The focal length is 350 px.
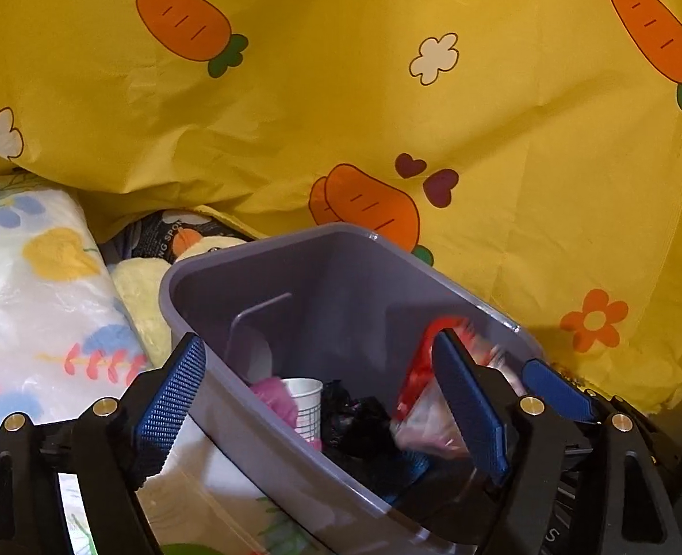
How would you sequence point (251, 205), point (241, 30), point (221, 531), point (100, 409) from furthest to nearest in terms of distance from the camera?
point (251, 205)
point (241, 30)
point (221, 531)
point (100, 409)

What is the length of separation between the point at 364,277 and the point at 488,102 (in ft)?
0.748

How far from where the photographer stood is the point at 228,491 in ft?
0.556

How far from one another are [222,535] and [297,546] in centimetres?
4.3

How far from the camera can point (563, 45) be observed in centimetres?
24.4

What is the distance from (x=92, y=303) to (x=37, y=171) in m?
0.184

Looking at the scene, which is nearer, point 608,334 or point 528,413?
point 528,413

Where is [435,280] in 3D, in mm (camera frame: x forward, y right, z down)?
(316, 87, 3)

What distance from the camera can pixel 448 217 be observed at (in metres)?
0.409

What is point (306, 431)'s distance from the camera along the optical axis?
33.0 centimetres

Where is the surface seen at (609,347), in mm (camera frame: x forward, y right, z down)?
(324, 323, 92)

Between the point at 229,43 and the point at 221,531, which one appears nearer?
the point at 221,531

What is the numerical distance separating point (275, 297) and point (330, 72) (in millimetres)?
304

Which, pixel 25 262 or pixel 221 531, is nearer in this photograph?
pixel 221 531

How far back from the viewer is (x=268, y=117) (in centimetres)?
45.5

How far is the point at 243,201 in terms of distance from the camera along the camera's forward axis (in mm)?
521

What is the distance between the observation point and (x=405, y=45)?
340 millimetres

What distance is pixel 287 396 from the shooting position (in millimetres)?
325

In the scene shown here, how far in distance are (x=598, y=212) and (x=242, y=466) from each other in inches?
15.41

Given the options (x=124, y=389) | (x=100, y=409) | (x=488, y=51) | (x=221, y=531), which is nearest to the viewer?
(x=100, y=409)

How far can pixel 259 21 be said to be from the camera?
35.1 centimetres

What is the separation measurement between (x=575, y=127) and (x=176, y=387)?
1.286 feet

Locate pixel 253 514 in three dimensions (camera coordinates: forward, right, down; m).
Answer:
(0.163, -0.047, 0.138)
